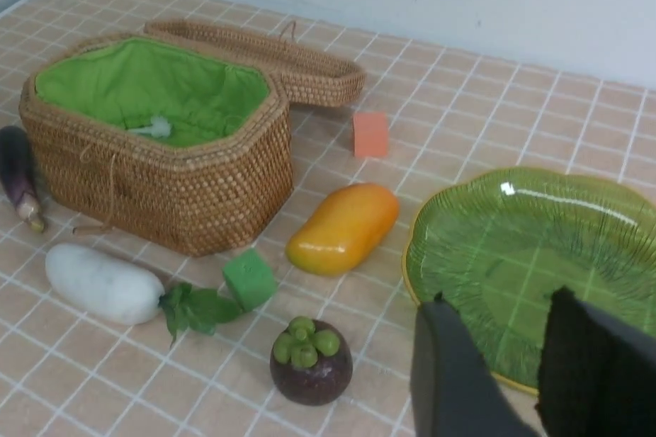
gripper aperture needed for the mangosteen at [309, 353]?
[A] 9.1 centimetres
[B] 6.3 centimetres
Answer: B
